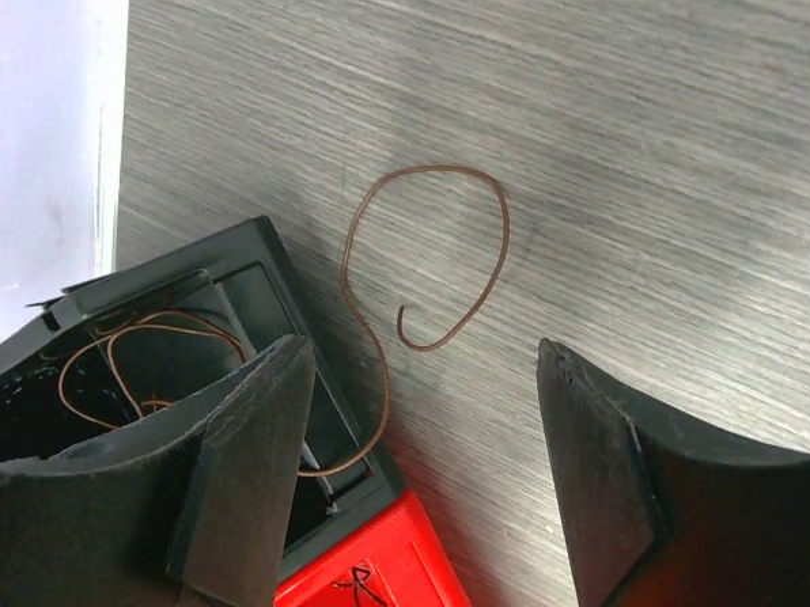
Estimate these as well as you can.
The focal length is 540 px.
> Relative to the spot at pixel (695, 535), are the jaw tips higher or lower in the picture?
higher
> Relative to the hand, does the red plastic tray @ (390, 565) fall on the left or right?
left
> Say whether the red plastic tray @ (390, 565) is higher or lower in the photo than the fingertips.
lower
